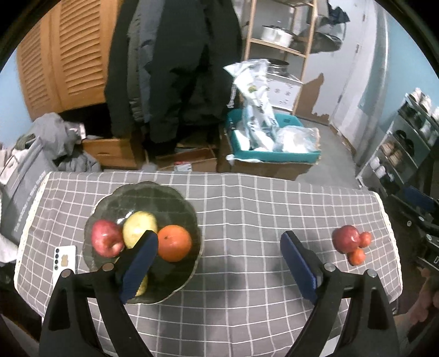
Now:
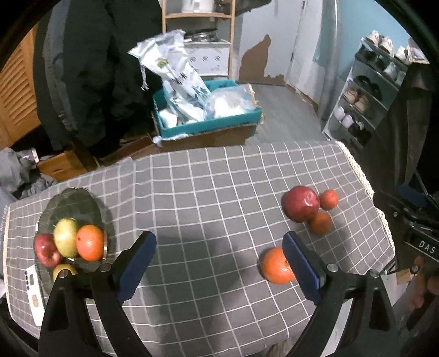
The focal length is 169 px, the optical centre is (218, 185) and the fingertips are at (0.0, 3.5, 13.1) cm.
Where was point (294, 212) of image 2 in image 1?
[342, 245]
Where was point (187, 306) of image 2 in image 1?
[260, 310]
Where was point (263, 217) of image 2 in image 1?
[320, 245]
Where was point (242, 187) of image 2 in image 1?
[308, 218]
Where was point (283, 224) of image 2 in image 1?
[331, 253]
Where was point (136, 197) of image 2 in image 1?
[226, 209]
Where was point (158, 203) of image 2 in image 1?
[247, 219]
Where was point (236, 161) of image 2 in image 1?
[305, 195]
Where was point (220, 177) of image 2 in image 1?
[293, 207]
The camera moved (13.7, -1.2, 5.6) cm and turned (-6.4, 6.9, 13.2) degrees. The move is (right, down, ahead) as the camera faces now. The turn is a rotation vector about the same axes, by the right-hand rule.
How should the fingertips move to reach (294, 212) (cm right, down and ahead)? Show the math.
Same point in image 1: (342, 245)
Lens distortion: too large to triangulate
Depth: about 29.3 cm
Right of the camera: about 14.4 cm
Down from the camera: about 5.2 cm
Offset = (right, down, depth) - fingertips = (14.4, 5.2, 29.3) - (0.0, 3.5, 13.1) = (14.4, 1.7, 16.2) cm
Between the fingers? no
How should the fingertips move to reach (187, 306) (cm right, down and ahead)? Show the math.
Same point in image 1: (260, 310)
Lens distortion: too large to triangulate
Depth: about 20.2 cm
Right of the camera: about -4.7 cm
Down from the camera: about 18.2 cm
Offset = (right, down, depth) - fingertips = (-4.7, 18.2, 20.2) - (0.0, 3.5, 13.1) = (-4.7, 14.7, 7.1) cm
Between the fingers? no
